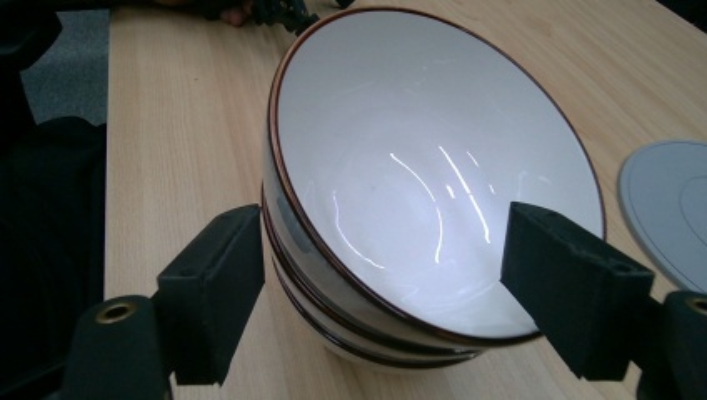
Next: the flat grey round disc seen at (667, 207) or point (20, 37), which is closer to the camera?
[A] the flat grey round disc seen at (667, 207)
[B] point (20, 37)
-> [A]
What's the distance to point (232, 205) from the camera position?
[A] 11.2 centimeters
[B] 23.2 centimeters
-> [B]
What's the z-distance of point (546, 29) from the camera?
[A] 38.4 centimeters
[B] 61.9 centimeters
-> [A]
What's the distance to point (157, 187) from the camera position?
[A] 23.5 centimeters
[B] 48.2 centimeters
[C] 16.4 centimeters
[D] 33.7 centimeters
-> [A]
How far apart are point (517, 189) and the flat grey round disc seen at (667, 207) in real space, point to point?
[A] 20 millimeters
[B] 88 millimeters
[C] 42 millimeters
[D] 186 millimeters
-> [D]
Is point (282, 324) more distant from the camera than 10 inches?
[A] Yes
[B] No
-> [B]
